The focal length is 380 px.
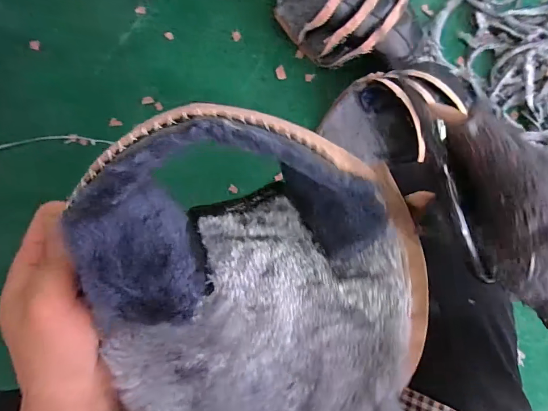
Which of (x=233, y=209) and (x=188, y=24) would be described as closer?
(x=233, y=209)

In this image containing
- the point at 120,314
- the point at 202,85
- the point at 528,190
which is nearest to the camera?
the point at 528,190

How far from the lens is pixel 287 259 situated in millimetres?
276

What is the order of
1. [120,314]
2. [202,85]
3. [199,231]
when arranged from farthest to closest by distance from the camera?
[202,85], [199,231], [120,314]

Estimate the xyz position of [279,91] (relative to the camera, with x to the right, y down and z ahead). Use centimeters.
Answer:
(2.0, -24.0, 84.2)

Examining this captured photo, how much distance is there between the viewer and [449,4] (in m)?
0.792

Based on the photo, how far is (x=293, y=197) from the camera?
0.963 feet

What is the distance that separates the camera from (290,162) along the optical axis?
22.0 cm

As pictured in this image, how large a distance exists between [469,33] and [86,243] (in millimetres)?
846

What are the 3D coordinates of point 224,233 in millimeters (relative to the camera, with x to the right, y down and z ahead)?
(-33, 21, 282)

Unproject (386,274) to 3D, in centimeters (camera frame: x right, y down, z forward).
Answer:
(7.9, 4.8, 25.4)

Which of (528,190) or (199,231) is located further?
(199,231)

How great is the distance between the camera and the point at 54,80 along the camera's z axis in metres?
0.922

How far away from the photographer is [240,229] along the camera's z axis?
28.5 cm

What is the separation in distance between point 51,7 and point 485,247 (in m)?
1.070

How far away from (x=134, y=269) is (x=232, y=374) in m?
0.089

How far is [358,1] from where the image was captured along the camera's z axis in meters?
0.709

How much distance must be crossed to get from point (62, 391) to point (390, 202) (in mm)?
214

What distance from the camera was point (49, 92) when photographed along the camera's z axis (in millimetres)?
912

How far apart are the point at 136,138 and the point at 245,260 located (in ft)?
0.352

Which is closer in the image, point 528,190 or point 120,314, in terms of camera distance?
point 528,190

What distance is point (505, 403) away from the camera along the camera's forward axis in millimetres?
307

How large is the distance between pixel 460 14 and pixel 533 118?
27.0 centimetres
